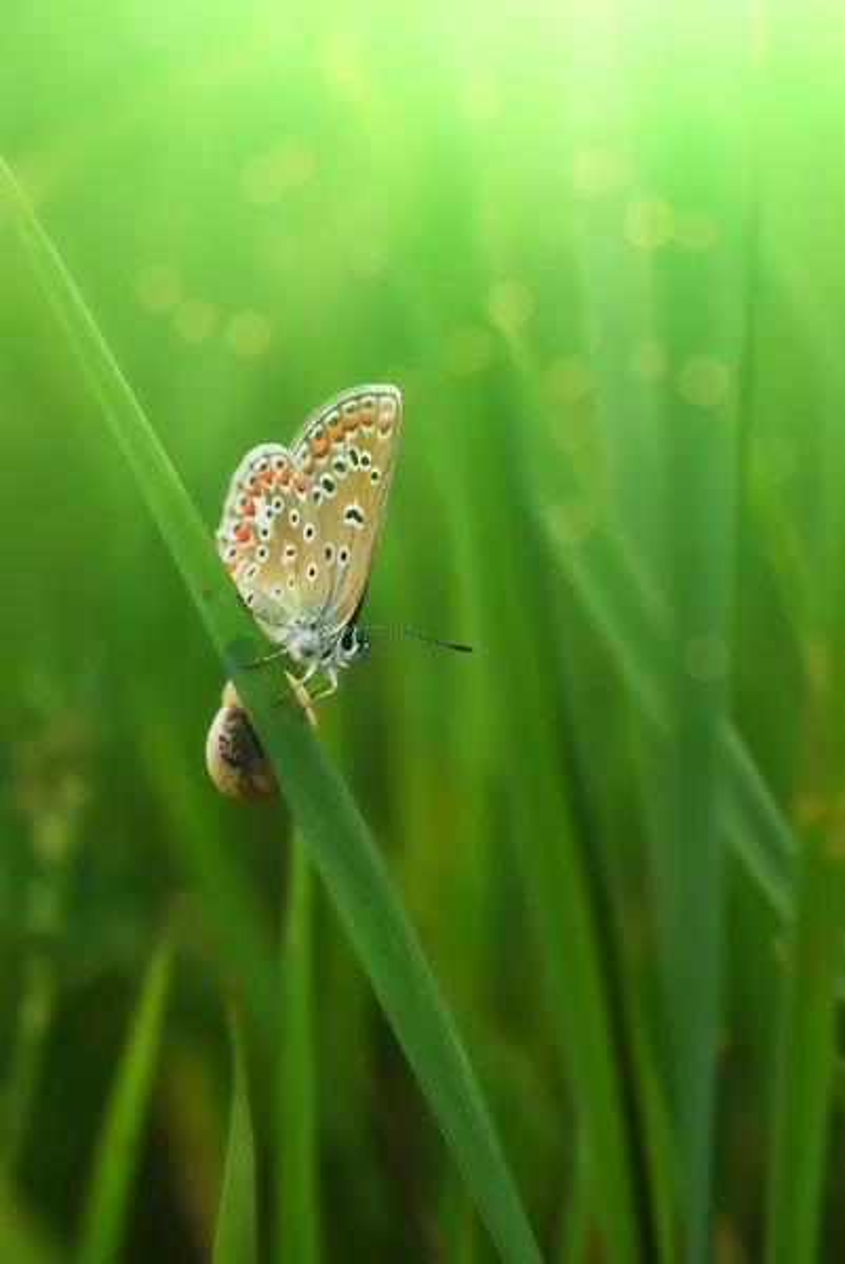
<question>I'd like to know the width of the butterfly. Tell me briefly.</question>
<answer>Roughly 0.010 metres.</answer>
<question>How far into the scene is the snail shell, counting from the camera? Tell me briefly.</question>
<answer>0.120 metres from the camera.</answer>
<question>wondering how long the butterfly is
Tell me briefly.</question>
<answer>I make the butterfly about 0.019 metres.</answer>
